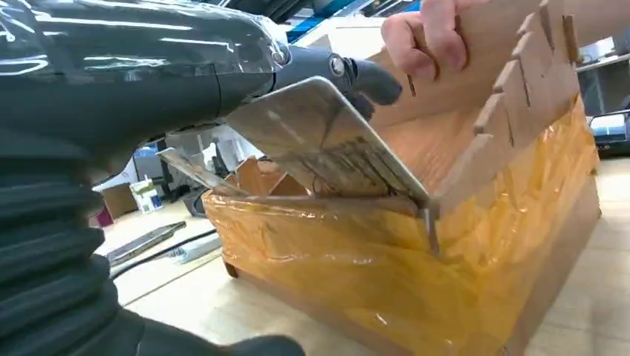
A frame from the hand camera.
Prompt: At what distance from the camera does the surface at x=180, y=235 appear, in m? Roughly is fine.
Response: 0.51

